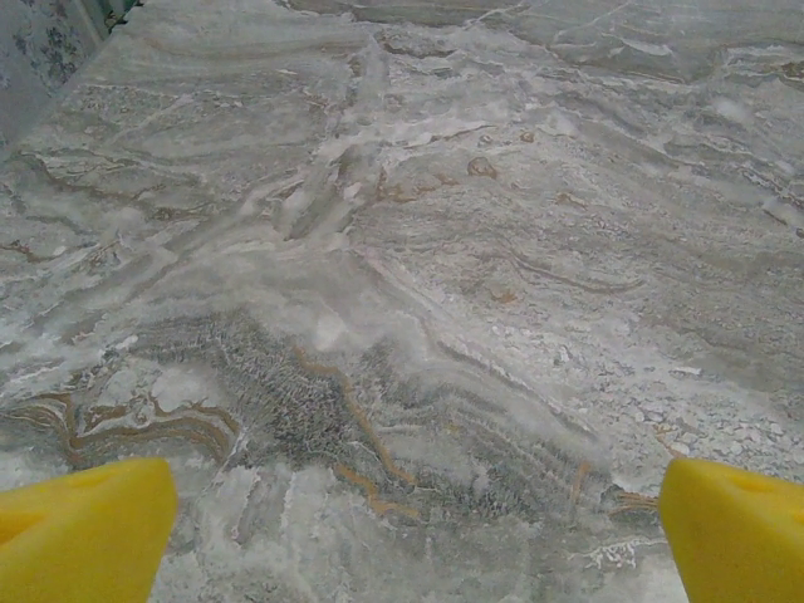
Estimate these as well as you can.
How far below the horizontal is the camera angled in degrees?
54 deg.
